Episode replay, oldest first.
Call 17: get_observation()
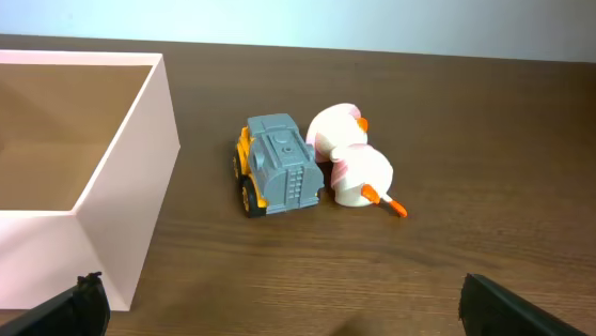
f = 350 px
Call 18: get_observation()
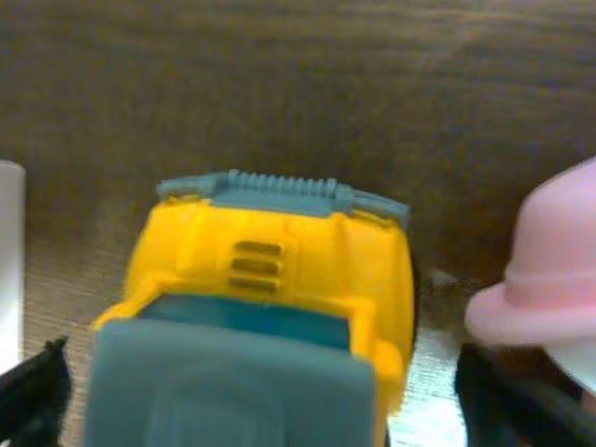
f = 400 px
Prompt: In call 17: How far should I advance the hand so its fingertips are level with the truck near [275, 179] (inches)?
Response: 6.3 inches.

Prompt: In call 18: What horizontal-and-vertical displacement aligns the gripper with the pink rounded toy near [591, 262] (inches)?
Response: 2.3 inches to the right / 1.4 inches up.

